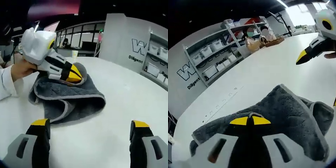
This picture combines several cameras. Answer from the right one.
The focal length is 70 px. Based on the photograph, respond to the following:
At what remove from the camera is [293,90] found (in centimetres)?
17.9

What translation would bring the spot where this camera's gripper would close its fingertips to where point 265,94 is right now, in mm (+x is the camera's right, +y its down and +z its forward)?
(49, -19, 101)

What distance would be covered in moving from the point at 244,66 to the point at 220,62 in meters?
2.159

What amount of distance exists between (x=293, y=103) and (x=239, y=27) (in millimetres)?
3177

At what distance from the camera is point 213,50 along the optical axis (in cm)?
180.5

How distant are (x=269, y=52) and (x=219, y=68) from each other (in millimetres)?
1751

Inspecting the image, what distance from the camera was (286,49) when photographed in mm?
514

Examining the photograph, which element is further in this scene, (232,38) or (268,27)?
(268,27)

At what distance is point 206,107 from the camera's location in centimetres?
34.3

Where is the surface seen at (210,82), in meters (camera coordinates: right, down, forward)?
(-1.331, -0.052, 2.141)

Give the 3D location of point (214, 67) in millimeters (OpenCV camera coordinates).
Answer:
(-1116, -497, 1966)

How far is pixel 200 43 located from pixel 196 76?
1.070 meters

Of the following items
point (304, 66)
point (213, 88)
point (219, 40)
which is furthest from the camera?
point (219, 40)

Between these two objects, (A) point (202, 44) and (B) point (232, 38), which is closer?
(A) point (202, 44)

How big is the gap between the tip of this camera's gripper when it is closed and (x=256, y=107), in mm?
38

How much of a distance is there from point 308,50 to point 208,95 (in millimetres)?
632

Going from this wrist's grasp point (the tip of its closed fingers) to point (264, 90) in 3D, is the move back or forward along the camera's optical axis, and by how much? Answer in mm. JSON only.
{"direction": "forward", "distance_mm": 120}

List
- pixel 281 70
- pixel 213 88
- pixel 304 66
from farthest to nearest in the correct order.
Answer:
1. pixel 213 88
2. pixel 281 70
3. pixel 304 66

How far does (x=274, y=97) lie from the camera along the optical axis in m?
0.143

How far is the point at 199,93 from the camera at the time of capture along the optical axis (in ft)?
6.480

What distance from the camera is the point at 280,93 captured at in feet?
0.446

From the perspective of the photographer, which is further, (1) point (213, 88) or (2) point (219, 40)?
(2) point (219, 40)

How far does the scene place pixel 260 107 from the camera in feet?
0.506

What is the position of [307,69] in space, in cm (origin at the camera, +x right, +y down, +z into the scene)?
(20.5, -5.4, 21.0)

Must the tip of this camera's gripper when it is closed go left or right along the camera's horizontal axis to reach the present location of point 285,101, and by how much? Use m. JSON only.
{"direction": "right", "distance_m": 0.064}

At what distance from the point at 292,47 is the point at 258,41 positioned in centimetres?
93.8

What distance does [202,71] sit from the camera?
6.640 ft
